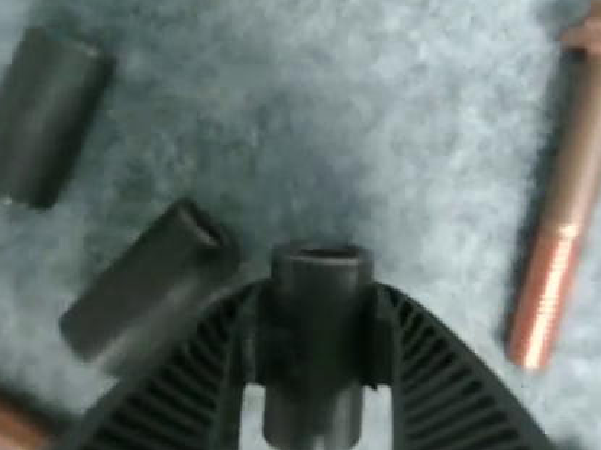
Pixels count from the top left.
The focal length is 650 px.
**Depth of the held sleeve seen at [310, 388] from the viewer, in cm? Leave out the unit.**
11.3

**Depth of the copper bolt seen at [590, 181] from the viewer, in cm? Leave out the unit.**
12.0

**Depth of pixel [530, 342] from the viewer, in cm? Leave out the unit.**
12.6

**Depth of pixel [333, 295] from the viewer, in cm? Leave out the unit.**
10.8

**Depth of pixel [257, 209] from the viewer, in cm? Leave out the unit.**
13.5

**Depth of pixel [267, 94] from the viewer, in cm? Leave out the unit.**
13.3

